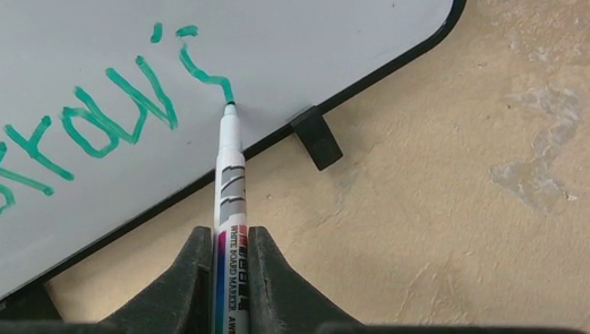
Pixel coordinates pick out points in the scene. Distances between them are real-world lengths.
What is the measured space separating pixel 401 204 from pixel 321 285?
0.175ft

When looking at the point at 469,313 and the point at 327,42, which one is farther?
the point at 469,313

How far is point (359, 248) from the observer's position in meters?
0.234

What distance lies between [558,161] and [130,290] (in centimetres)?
21.0

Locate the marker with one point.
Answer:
[228, 202]

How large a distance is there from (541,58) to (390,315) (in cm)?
13.9

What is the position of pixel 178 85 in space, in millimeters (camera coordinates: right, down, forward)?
(-43, -30, 178)

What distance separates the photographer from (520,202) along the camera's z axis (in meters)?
0.235

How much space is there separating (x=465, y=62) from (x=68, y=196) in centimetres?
19.0

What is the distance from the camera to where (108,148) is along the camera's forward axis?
18.3 centimetres

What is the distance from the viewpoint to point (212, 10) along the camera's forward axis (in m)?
0.164

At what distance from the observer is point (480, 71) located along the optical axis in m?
0.245

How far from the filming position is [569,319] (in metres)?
0.227

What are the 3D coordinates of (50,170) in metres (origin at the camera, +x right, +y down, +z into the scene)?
(-0.094, 0.001, 0.179)

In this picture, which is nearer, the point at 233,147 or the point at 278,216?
the point at 233,147

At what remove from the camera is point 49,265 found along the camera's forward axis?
0.682 ft

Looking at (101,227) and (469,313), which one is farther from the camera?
(469,313)

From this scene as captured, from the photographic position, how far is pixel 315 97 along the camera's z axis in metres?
0.202
